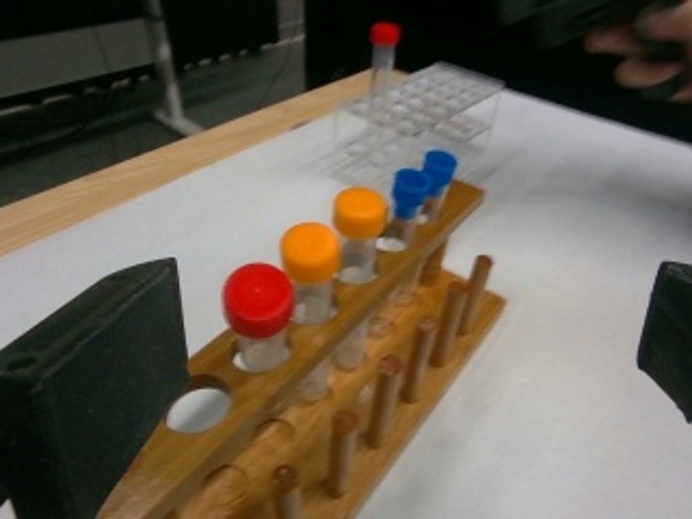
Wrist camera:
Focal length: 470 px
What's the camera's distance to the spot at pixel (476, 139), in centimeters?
51.4 cm
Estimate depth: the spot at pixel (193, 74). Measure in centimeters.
233.0 cm
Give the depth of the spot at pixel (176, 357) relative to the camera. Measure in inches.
3.5 in
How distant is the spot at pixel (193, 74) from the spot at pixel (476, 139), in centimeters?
216.4 cm
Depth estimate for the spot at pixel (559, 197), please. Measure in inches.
16.9 in
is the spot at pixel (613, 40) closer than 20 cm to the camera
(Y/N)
N
